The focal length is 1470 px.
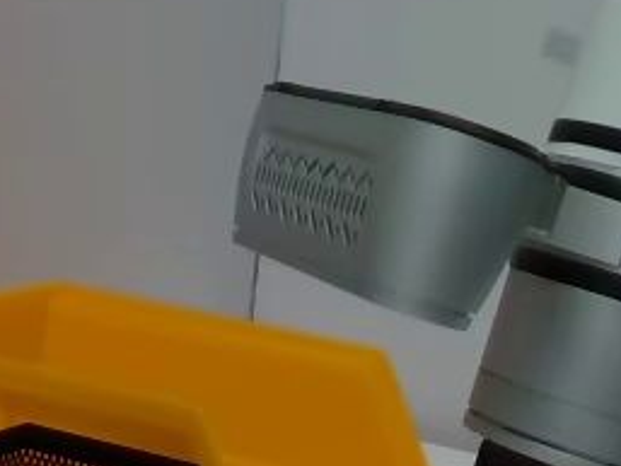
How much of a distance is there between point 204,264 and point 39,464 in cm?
42.5

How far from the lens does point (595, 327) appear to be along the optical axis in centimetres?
38.7

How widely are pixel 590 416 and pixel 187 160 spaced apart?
53.6cm

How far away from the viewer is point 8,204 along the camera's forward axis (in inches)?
29.09

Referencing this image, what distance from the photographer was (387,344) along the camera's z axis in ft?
3.199

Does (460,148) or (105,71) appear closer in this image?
(460,148)

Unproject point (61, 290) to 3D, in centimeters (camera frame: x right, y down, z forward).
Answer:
(-11.7, 2.7, 71.0)

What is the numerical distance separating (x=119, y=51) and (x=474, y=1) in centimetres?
24.7

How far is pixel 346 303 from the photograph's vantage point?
3.222 ft

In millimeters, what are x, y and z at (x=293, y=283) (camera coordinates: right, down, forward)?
(-11, 34, 994)

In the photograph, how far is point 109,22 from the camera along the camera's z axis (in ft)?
2.599

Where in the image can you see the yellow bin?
(97, 373)

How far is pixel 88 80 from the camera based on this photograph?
78.5cm

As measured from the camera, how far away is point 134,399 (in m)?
0.529

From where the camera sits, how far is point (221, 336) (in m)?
0.666

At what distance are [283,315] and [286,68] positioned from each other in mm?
166
